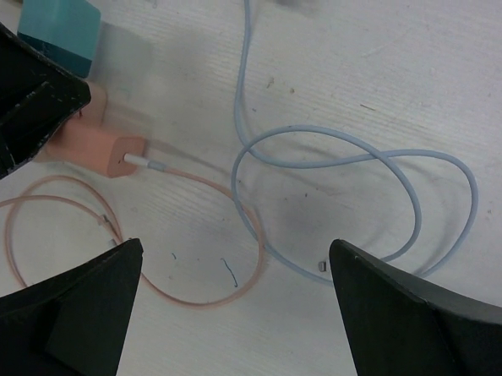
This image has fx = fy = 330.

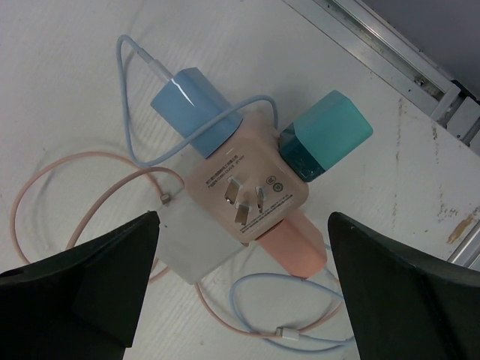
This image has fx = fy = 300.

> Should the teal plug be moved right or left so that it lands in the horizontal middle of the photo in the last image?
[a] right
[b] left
b
